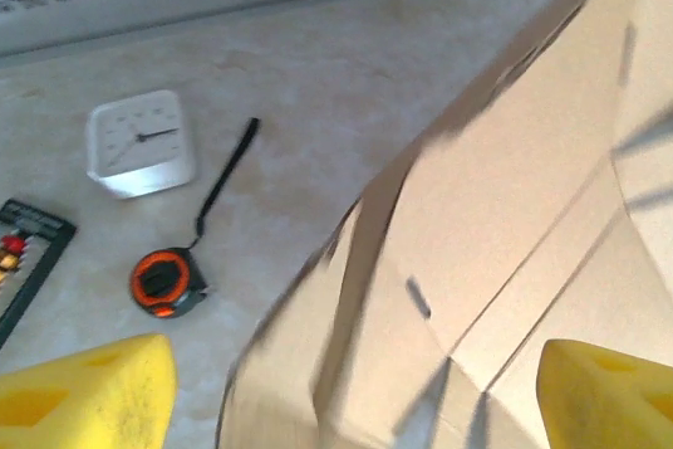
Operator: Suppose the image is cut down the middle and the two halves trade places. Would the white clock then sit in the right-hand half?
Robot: yes
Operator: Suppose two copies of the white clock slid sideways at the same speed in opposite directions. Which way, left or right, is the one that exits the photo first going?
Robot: left
